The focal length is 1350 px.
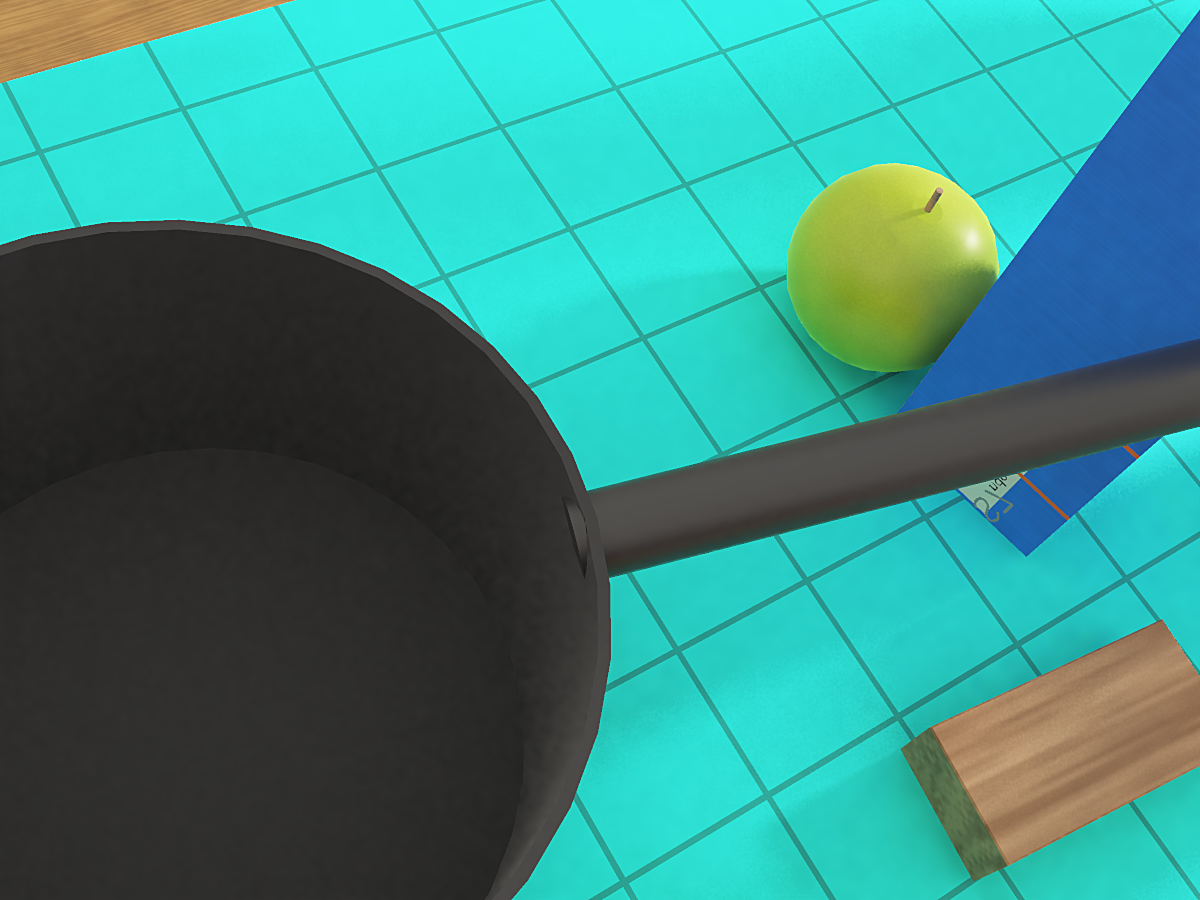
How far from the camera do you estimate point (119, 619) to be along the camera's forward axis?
0.400 meters

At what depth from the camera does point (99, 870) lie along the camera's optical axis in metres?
0.367

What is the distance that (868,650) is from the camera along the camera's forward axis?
1.450 ft

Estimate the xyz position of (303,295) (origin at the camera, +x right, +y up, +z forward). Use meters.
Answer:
(-0.078, 0.041, 0.356)

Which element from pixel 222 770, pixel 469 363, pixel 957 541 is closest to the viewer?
pixel 469 363

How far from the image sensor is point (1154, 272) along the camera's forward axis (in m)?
0.361

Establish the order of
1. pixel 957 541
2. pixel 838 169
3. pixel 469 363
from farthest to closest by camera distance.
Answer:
pixel 838 169 → pixel 957 541 → pixel 469 363

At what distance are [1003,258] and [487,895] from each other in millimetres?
315

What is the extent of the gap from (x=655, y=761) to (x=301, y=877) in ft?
0.358

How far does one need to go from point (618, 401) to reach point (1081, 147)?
245 mm

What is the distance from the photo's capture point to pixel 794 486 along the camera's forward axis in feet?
1.059

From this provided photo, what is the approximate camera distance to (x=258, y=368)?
390 millimetres

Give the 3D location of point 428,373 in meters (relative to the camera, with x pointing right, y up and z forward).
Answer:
(-0.046, 0.020, 0.361)

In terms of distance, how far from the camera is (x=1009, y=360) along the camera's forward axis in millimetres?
420

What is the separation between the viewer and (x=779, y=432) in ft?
1.559

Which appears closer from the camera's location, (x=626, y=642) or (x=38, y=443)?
(x=38, y=443)

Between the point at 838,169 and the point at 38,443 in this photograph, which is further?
the point at 838,169

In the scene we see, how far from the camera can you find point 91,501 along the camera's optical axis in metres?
0.415

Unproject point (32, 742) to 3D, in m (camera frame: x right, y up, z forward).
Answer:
(-0.159, -0.082, 0.379)

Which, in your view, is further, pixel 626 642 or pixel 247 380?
pixel 626 642

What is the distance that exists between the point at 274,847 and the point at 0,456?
0.136 m

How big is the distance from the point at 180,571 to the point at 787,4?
350 millimetres

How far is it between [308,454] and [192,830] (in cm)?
11.9
